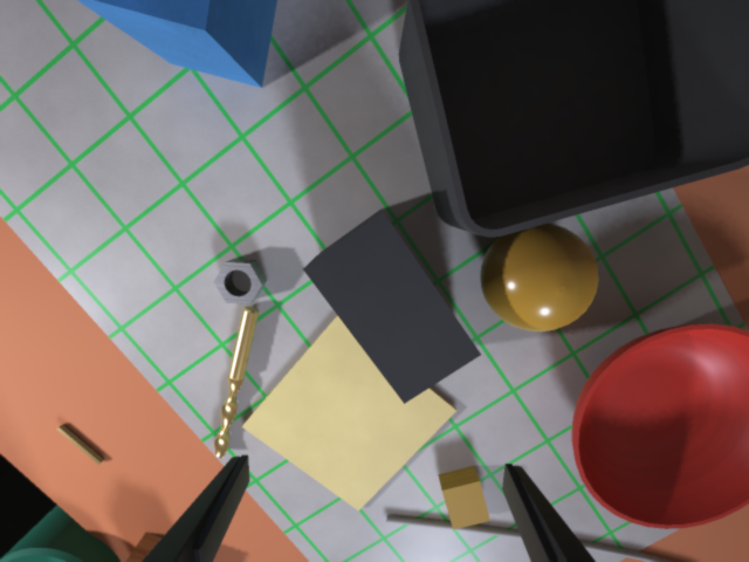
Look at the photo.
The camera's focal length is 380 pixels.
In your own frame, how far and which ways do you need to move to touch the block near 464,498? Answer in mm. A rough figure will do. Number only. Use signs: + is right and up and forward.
[+59, -124, +125]
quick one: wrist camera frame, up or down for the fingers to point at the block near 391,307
up
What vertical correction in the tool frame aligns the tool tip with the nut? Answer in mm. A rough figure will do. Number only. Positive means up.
+24
